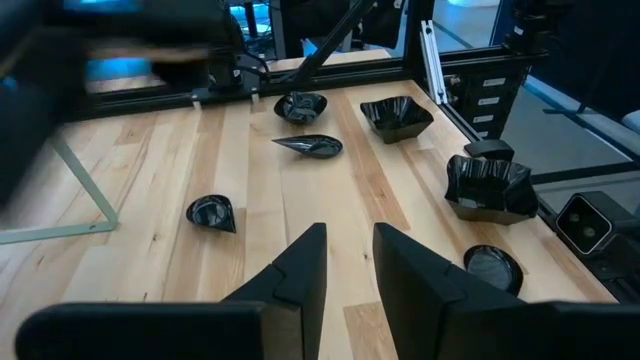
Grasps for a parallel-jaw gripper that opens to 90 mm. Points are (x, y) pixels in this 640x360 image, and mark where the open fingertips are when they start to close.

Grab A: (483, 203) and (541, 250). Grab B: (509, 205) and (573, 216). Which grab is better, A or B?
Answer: A

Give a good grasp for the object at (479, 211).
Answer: [[486, 200], [547, 209]]

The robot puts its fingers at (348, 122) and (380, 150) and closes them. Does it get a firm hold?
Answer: No

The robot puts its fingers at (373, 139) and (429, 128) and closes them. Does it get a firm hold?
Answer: Yes

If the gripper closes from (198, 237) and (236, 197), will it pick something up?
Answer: Yes

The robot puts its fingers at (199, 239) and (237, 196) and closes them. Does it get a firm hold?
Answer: Yes

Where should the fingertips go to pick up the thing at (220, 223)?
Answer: [[200, 238], [237, 197]]

